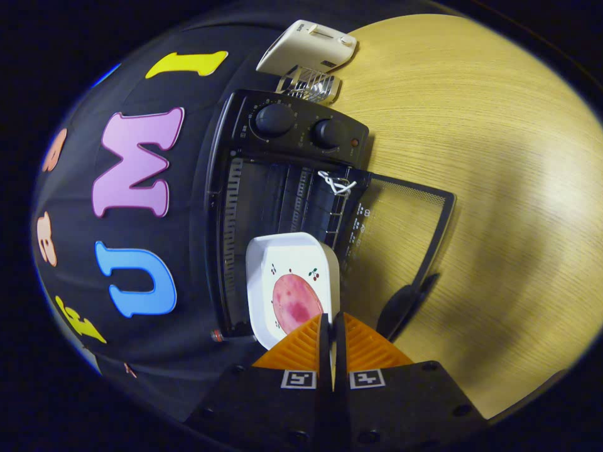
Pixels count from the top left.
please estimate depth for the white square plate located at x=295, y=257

Around 18.7 centimetres

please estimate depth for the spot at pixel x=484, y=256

Around 13.7 centimetres

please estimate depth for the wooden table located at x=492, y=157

Around 12.1 centimetres

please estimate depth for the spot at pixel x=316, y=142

Around 19.7 centimetres

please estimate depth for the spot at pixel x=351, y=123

Around 20.7 centimetres

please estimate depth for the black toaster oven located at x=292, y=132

Around 18.0 centimetres

